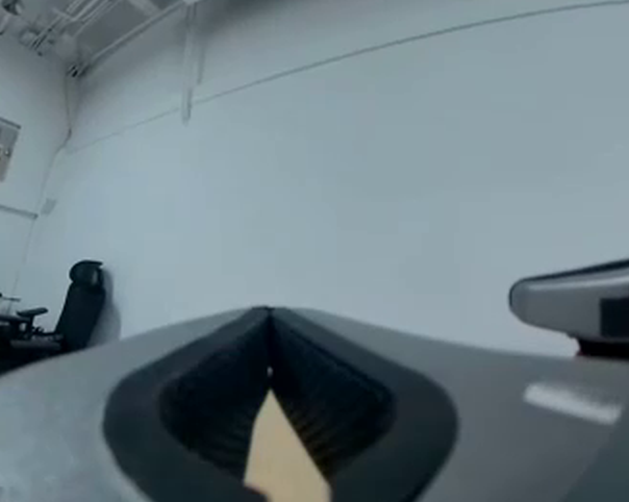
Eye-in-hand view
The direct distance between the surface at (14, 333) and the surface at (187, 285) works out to 1.2 meters.
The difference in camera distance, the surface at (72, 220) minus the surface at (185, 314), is 0.4 meters.
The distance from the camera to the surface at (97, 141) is 1.7 meters.
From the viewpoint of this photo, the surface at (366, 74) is 1.1 meters away.
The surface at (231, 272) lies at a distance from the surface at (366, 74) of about 1.0 meters.
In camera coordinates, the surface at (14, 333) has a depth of 1.2 meters.
